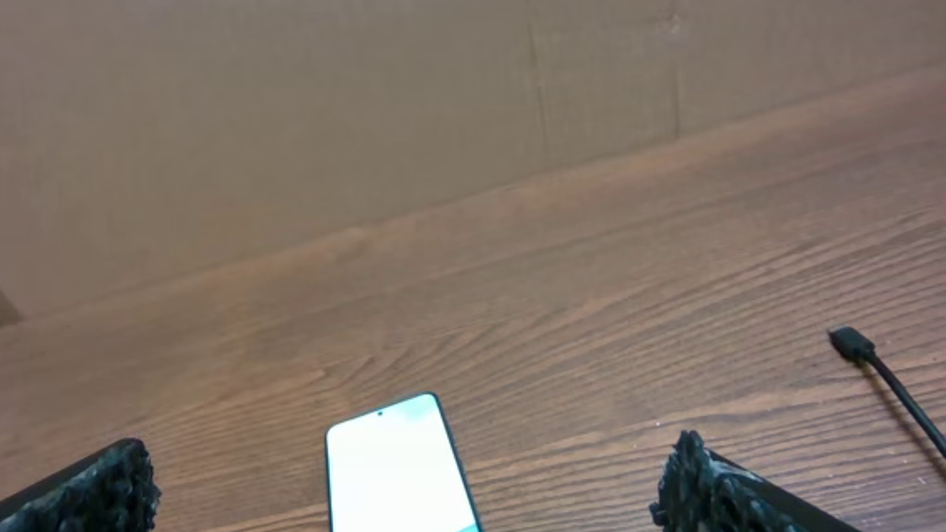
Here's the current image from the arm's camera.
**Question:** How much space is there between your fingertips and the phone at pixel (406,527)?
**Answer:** 7.6 in

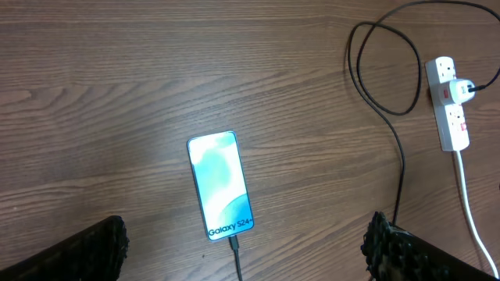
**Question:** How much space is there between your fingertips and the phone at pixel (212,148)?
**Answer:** 11.8 in

